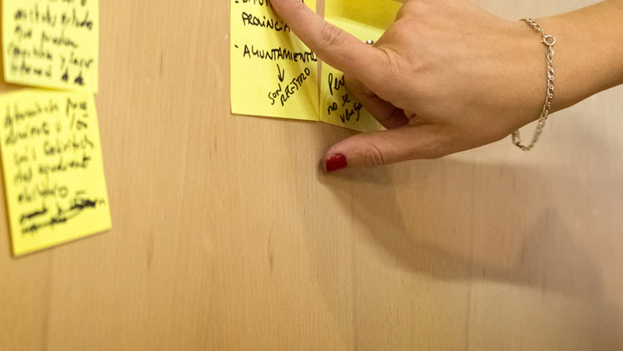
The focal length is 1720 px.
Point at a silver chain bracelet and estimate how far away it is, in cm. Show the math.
Position in the image: (550, 87)
Opposite edges: (533, 147), (543, 29)
Span in pixels = √((543 - 533)² + (147 - 29)²) = 118 px
True span ≈ 5.5 cm
Depth = focal length × true span / span in pixels = 1720 × 5.5 / 118 = 80.2 cm
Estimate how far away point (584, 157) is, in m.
0.923
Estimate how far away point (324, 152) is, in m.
0.810
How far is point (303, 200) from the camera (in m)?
0.800
